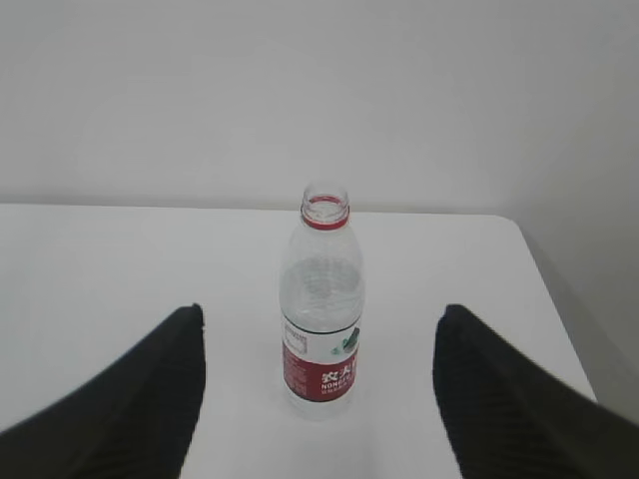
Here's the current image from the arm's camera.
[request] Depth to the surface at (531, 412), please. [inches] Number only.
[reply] 3.0
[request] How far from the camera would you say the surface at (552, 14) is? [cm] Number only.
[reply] 49.6
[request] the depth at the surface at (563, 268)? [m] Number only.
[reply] 0.718
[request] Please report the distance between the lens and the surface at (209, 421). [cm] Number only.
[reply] 42.2
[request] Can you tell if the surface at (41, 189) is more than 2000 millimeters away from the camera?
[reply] No.
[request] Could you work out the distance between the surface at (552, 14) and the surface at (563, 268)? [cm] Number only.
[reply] 37.5
